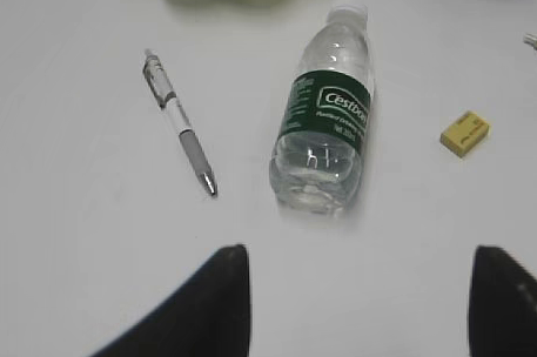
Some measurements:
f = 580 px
Reading the picture like a line of English text, which of the grey pen at pixel (153,71) or the bottle at pixel (317,153) would you reach last? The bottle.
In a mirror-image copy of this photo, is the grey pen at pixel (153,71) to the left or right of the bottle at pixel (317,153)? Right.
